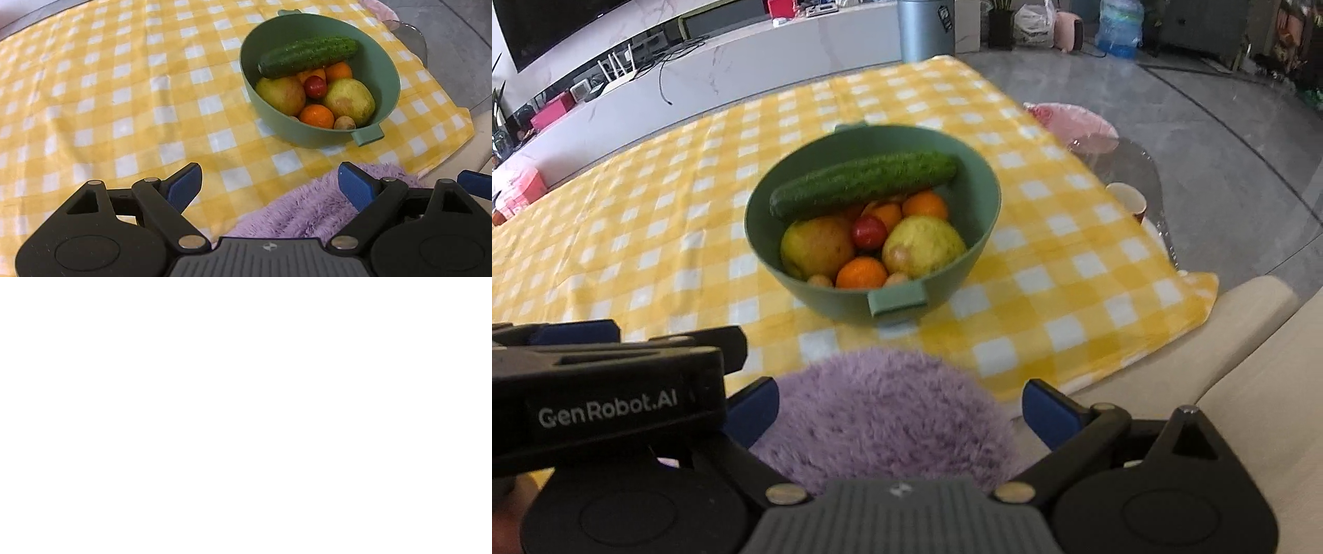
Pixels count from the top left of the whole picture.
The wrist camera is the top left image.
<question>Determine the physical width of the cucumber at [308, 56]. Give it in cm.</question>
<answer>Approx. 4.0cm</answer>
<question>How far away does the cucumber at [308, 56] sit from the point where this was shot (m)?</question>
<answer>Approx. 0.319m</answer>
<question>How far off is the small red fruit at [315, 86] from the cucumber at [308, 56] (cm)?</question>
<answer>Approx. 4.6cm</answer>
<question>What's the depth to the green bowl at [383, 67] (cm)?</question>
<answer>Approx. 34.4cm</answer>
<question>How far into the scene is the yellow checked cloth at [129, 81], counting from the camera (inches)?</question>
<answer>Approx. 13.6in</answer>
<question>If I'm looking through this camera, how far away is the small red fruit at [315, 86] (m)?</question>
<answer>Approx. 0.345m</answer>
